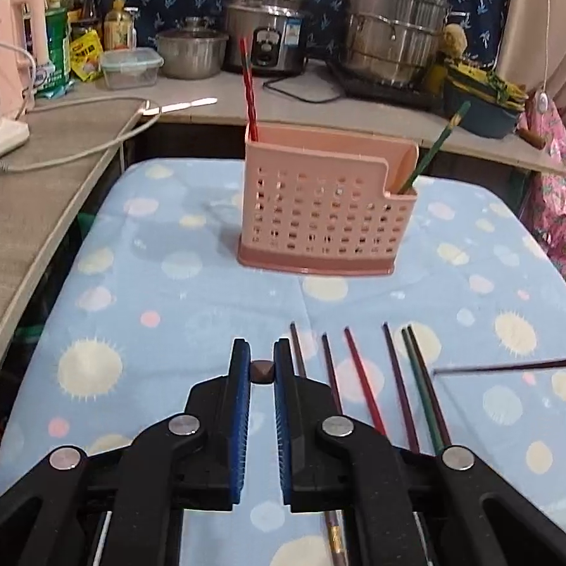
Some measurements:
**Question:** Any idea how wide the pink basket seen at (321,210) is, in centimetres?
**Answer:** It's about 18.0 centimetres across.

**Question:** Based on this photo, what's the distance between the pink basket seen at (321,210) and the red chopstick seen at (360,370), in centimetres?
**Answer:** They're about 16.1 centimetres apart.

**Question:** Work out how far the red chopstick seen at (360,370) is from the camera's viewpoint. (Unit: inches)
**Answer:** The camera is 13.1 inches from the red chopstick seen at (360,370).

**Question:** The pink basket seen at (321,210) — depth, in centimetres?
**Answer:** Approximately 38.8 centimetres.

